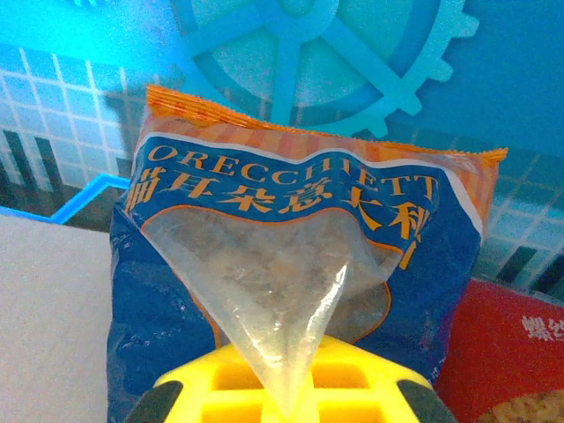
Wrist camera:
distance from camera to pixel (539, 382)	14.1 centimetres
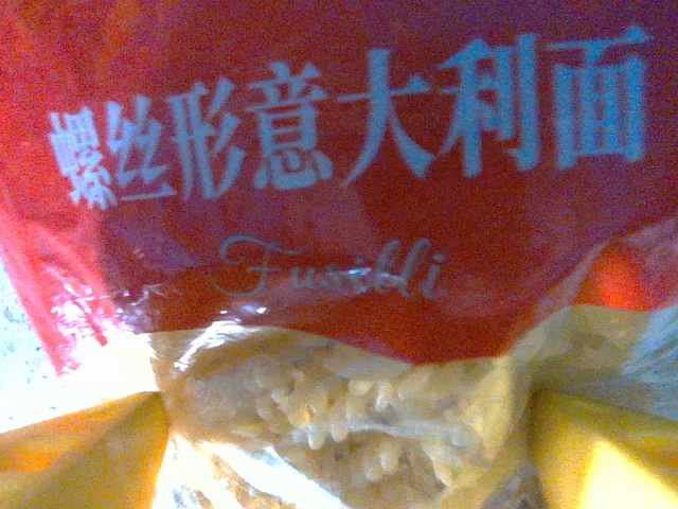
distance from camera to pixel (554, 238)	6.6 centimetres
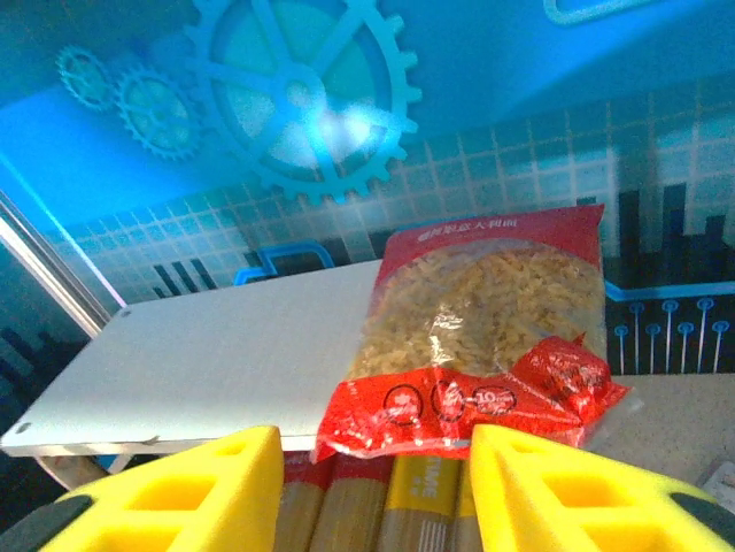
distance from camera to pixel (400, 89)	48.7 centimetres
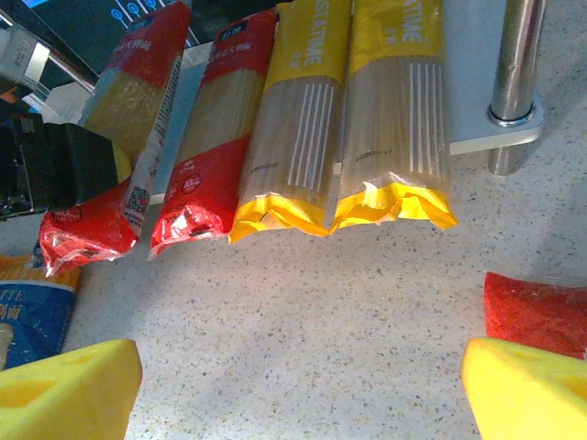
distance from camera to pixel (342, 388)	27.5 centimetres
